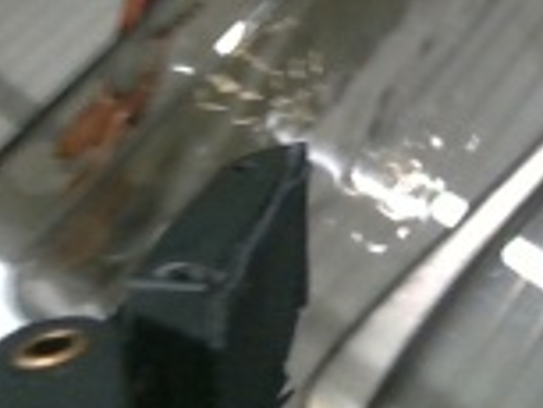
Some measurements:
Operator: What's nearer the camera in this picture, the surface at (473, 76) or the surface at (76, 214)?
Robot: surface at (76, 214)
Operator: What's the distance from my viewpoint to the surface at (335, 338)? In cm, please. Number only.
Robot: 21
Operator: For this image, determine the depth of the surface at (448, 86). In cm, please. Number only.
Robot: 23
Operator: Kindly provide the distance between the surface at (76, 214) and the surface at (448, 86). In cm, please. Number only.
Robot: 11
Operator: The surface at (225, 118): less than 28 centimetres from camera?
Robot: yes
